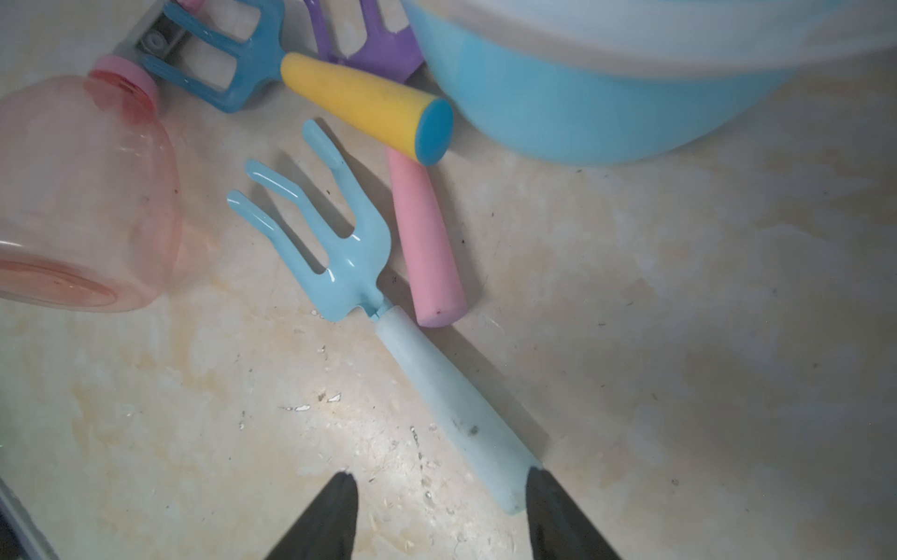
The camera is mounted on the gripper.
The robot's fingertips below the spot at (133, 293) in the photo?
Yes.
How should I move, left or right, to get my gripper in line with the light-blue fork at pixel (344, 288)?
The light-blue fork at pixel (344, 288) lies to the gripper's left.
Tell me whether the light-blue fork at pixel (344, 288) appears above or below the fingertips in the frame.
The light-blue fork at pixel (344, 288) appears above the fingertips in the frame.
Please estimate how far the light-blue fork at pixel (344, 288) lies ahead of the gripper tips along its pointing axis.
The axial distance from the jaws to the light-blue fork at pixel (344, 288) is 8.9 cm.
